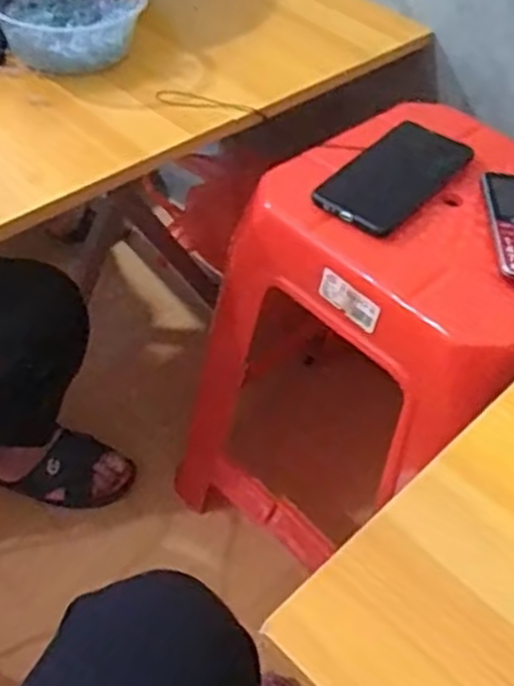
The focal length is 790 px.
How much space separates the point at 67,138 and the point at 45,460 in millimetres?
455

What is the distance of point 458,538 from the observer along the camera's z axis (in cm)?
41.7

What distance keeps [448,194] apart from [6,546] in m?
0.676

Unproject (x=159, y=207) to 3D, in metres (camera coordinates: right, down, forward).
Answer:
(-0.158, -0.221, 1.274)

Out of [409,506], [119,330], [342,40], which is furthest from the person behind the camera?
[119,330]

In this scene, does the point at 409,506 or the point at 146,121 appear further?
the point at 146,121

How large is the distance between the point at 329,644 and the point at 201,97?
0.510m

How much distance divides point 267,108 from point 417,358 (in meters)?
0.278

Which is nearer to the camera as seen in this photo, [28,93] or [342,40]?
[28,93]

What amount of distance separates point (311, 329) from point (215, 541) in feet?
0.947

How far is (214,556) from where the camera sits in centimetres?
97.8

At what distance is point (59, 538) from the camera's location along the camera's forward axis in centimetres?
99.0

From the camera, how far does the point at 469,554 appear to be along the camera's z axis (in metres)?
0.411

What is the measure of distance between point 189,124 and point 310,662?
1.563ft

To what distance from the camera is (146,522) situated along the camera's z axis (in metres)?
0.981

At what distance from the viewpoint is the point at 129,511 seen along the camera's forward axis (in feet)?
3.342

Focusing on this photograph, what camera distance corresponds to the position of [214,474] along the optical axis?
2.874 feet

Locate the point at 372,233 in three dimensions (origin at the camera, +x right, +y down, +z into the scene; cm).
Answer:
(9.5, -9.0, 63.7)

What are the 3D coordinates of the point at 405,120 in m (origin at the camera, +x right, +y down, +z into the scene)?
(0.142, -0.214, 0.742)

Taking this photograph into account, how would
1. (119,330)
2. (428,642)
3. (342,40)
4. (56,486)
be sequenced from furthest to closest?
(119,330)
(56,486)
(342,40)
(428,642)

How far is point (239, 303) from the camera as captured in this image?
753 millimetres

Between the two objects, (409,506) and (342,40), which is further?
(342,40)

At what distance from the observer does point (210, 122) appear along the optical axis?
689 millimetres
